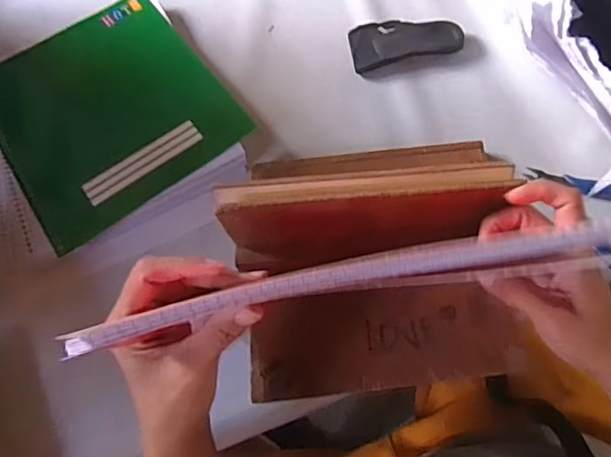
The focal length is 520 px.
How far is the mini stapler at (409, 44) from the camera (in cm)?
56.1
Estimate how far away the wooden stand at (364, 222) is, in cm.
39.2
